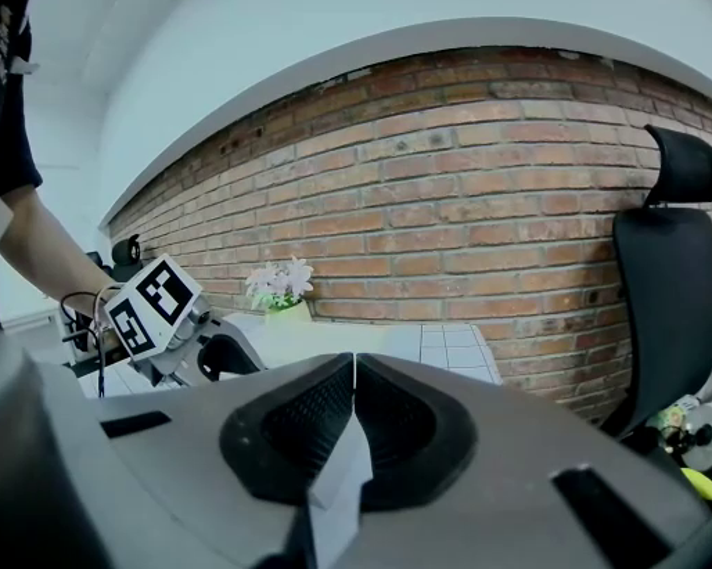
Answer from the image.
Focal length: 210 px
Q: Looking at this photo, would you say pixel [337, 205] is nearer to the camera than pixel [164, 193]?
A: Yes
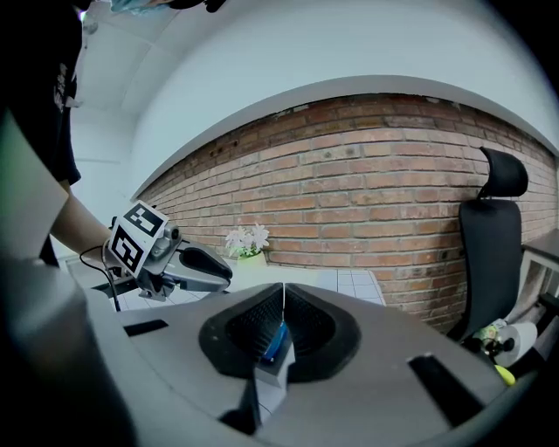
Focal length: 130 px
Q: Looking at this photo, would you say pixel [170, 181] is nearer to the camera than the brick wall at [367, 174]?
A: No
